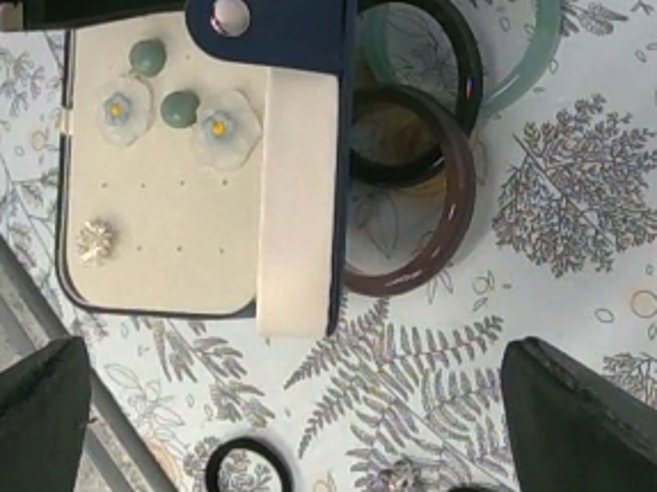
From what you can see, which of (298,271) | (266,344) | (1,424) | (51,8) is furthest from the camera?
(266,344)

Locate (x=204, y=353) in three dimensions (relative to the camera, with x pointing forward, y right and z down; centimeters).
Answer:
(38.5, -5.3, 4.6)

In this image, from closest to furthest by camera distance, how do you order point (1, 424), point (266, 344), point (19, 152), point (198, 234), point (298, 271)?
1. point (1, 424)
2. point (298, 271)
3. point (198, 234)
4. point (266, 344)
5. point (19, 152)

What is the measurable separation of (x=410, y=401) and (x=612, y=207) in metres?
0.103

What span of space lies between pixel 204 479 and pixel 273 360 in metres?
0.060

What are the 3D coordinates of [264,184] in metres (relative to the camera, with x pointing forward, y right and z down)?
(0.230, -0.017, -0.016)

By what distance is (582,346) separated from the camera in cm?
31.3

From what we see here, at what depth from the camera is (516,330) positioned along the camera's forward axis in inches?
12.76

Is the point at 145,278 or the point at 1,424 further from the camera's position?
the point at 145,278

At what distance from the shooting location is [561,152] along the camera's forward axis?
1.050 feet

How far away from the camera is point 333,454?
1.165 ft

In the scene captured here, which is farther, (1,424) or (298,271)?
(298,271)

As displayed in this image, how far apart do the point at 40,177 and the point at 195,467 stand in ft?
0.531

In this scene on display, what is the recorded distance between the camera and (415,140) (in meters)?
0.342

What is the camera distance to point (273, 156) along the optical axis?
0.756ft

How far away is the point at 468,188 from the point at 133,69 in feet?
0.498

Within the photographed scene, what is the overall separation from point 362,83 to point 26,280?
0.657ft

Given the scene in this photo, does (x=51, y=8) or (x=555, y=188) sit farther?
(x=555, y=188)

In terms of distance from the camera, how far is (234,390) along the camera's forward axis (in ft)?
1.237

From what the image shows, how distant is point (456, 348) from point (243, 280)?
0.273ft

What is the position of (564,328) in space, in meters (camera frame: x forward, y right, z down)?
(0.317, 0.082, 0.029)

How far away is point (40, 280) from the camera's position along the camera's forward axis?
1.415 ft

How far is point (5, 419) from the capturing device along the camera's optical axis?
4.18 inches
